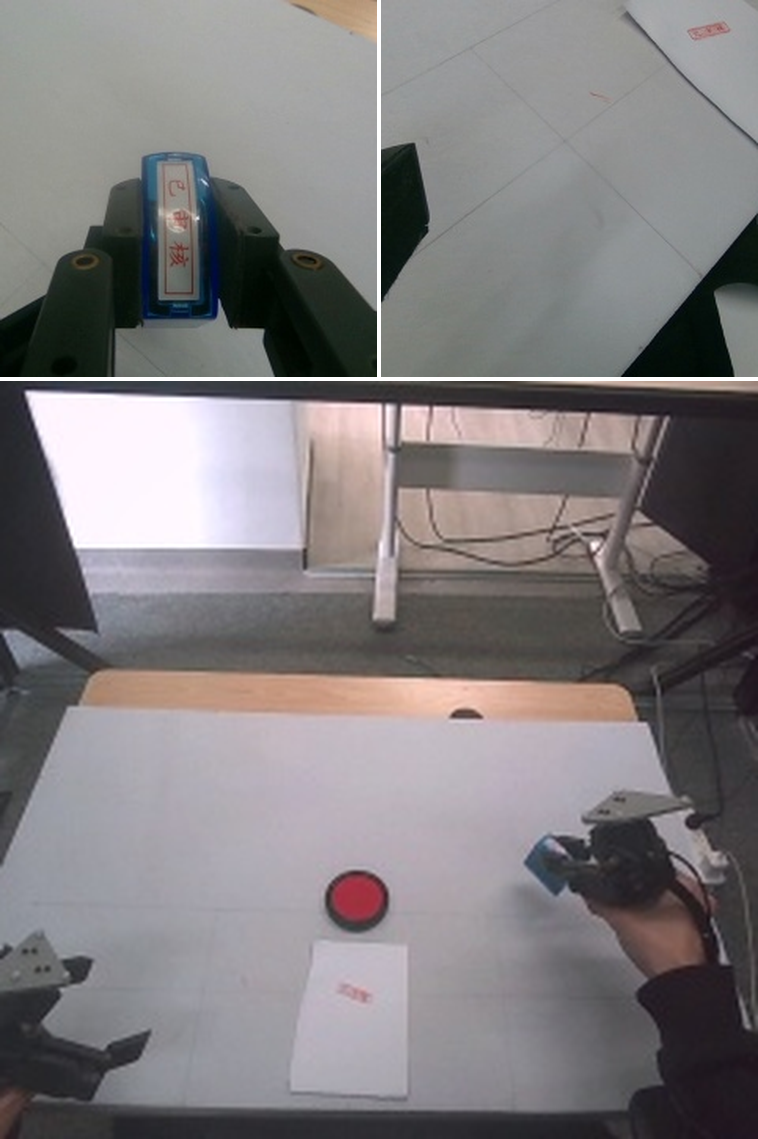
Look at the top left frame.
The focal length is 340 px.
What depth would a depth sensor at the camera report for the blue stamp at pixel (178, 234)? [centimetres] Leave out the unit.
Answer:
8.7
What's the 3D distance the blue stamp at pixel (178, 234) to pixel (285, 319)? [centimetres] Leave out the unit.
Answer:
3.0
What's the camera's distance to pixel (120, 62)? [centimetres] Leave out the unit.
Answer:
24.8
